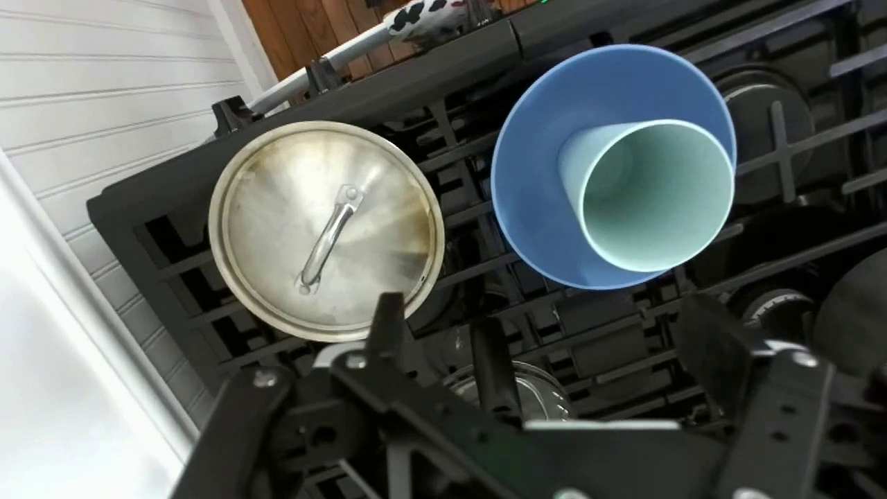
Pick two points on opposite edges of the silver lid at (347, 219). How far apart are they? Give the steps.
Actual span ≈ 19.3 cm
Edge pixels: (224, 279), (427, 181)
Span in pixels = √((427 - 224)² + (279 - 181)²) = 225 px
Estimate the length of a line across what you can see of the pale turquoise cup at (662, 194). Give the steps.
Actual span ≈ 9.3 cm
Edge pixels: (571, 204), (733, 188)
Span in pixels = √((733 - 571)² + (204 - 188)²) = 163 px
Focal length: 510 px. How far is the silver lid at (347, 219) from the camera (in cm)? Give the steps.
Depth = focal length · actual span / span in pixels = 510 · 19.3 / 225 = 43.7 cm
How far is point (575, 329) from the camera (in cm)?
48.4
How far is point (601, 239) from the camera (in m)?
0.326
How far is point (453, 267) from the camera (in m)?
0.458
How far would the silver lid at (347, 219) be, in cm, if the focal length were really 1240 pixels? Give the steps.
Depth = focal length · actual span / span in pixels = 1240 · 19.3 / 225 = 106.4 cm
